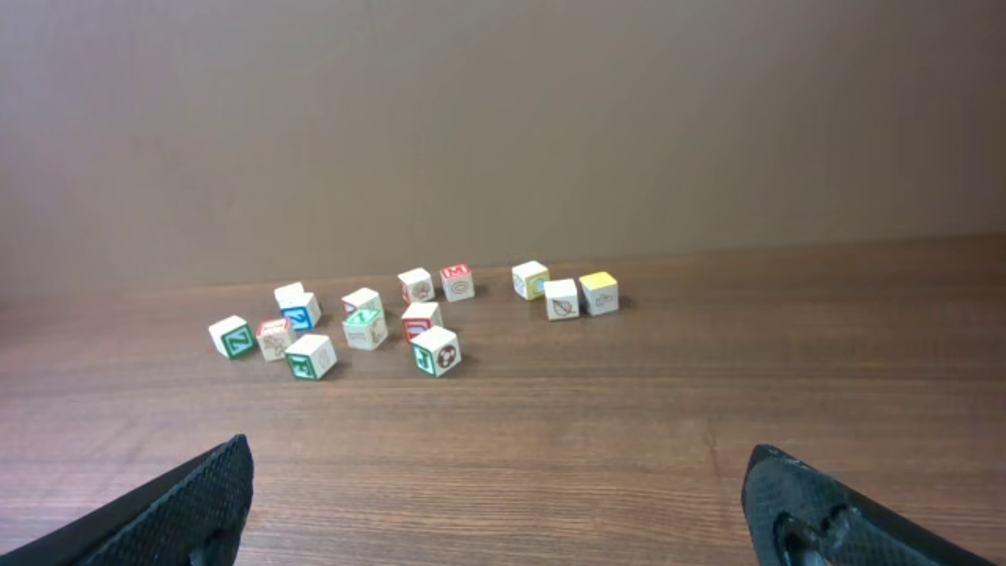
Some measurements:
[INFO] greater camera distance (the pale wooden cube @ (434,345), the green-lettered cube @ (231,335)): green-lettered cube
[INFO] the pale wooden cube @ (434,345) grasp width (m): 0.043
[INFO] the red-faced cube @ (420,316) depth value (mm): 489
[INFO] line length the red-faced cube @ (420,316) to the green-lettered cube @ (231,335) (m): 0.203
